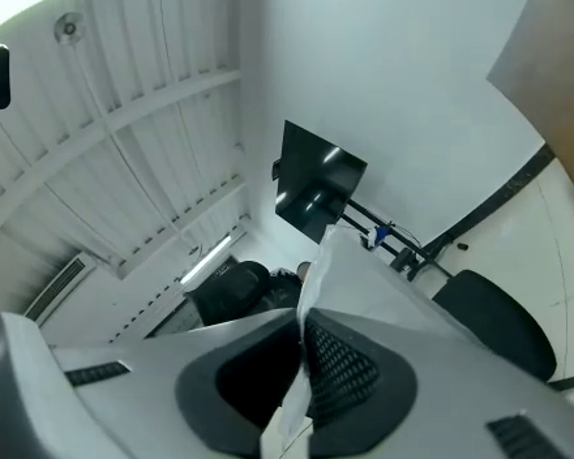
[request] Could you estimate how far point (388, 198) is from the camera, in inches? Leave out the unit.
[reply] 61.9
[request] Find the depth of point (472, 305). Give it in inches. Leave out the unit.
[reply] 16.4
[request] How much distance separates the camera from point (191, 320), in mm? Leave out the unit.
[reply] 3529
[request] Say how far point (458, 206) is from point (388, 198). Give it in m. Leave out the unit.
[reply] 0.585
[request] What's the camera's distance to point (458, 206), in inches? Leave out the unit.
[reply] 45.2
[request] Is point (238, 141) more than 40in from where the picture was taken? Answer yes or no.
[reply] yes
